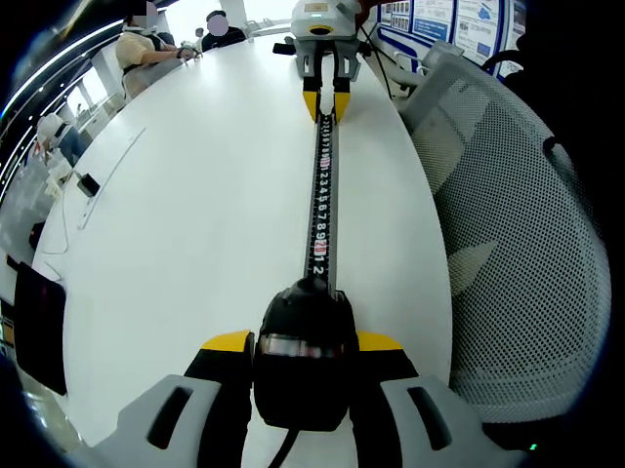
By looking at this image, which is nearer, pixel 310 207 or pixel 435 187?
pixel 310 207

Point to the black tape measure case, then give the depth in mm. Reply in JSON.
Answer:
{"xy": [305, 385], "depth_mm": 68}

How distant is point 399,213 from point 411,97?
235 millimetres

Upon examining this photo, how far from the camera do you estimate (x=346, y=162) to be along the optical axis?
0.235 meters

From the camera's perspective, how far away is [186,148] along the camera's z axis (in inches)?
10.97

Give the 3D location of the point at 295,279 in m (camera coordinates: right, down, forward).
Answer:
(-0.012, 0.037, 0.178)

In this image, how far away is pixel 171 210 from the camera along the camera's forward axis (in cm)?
21.9

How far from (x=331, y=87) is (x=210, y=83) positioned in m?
0.393

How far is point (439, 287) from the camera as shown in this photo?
16.4 centimetres

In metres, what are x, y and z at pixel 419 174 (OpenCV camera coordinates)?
(0.138, -0.079, 0.223)

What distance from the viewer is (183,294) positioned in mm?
171

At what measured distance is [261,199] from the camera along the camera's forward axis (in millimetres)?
216

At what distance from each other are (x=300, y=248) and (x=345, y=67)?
0.820 feet

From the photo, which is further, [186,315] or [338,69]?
[338,69]

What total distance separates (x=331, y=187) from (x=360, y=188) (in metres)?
0.033

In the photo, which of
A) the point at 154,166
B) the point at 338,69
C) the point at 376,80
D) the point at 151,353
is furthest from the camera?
the point at 376,80

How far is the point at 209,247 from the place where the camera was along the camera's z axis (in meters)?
0.194

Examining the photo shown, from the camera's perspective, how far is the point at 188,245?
0.196 meters
